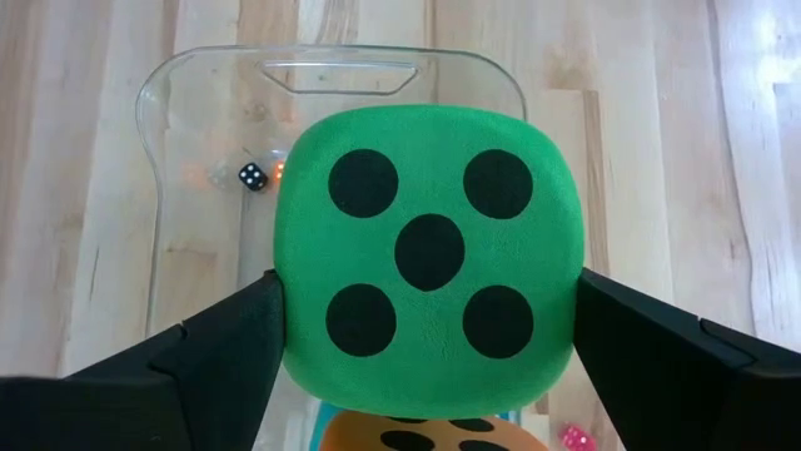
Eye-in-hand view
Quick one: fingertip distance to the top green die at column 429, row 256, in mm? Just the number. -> 16
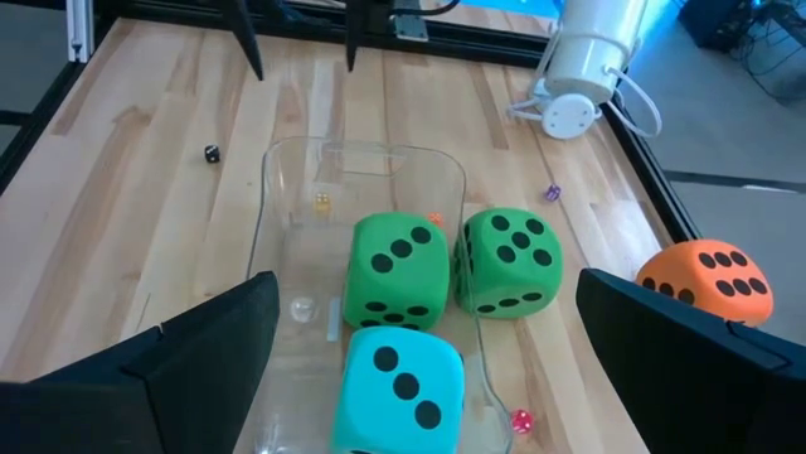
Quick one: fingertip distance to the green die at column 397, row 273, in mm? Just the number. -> 202
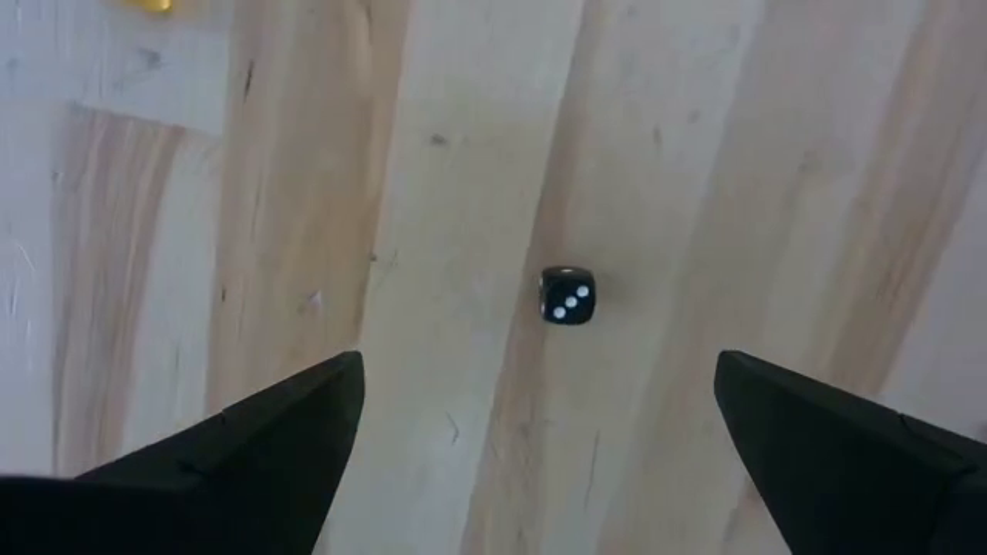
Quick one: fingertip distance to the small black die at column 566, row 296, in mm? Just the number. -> 31
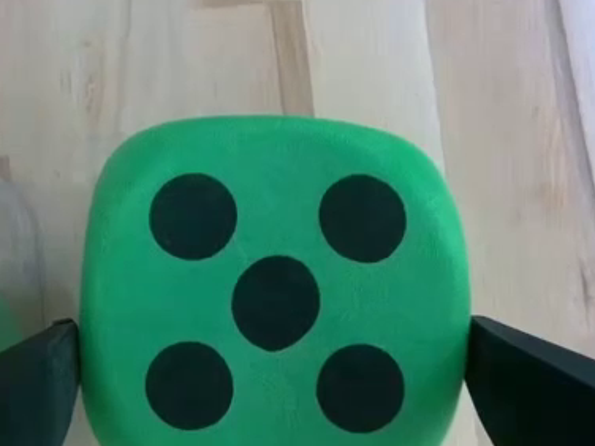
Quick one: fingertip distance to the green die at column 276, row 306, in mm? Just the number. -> 15
